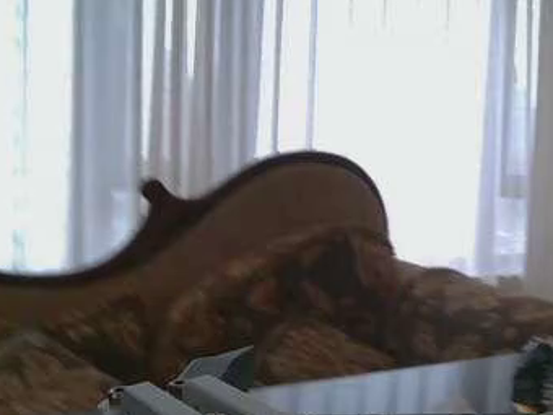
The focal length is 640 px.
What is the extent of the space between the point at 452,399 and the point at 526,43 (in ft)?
9.483

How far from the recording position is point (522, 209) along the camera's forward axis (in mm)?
3221

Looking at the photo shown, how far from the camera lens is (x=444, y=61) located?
2.946 m

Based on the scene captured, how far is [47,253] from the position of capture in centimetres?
235.0

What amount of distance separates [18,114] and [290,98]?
3.282 feet

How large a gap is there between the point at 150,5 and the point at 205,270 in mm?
1106

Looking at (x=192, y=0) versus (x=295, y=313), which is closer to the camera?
(x=295, y=313)

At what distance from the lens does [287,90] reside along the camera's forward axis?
2665 millimetres

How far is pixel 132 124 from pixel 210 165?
12.83 inches

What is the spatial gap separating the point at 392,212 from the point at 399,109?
0.467m

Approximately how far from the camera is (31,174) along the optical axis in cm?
231.1

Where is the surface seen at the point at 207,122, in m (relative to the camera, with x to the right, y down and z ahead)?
(-0.259, -0.326, 2.543)

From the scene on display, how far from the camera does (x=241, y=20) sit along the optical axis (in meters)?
2.575

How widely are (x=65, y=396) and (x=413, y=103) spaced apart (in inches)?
79.93

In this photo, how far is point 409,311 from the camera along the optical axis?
70.41 inches

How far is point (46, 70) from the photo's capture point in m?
2.298

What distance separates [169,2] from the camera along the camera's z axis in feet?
8.035

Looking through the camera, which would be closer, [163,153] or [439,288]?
[439,288]

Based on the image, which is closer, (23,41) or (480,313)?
(480,313)

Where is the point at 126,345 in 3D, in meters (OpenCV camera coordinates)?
(-0.365, 0.342, 1.648)

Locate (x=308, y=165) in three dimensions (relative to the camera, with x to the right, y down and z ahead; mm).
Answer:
(104, -134, 2046)
